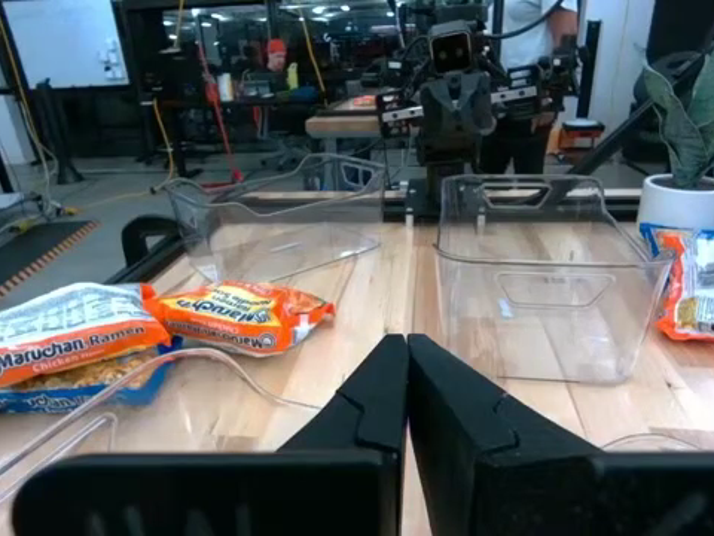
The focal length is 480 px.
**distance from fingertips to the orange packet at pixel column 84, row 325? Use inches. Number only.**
13.0

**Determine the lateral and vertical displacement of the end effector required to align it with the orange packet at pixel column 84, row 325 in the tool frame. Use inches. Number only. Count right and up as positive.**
-8.6, -4.1

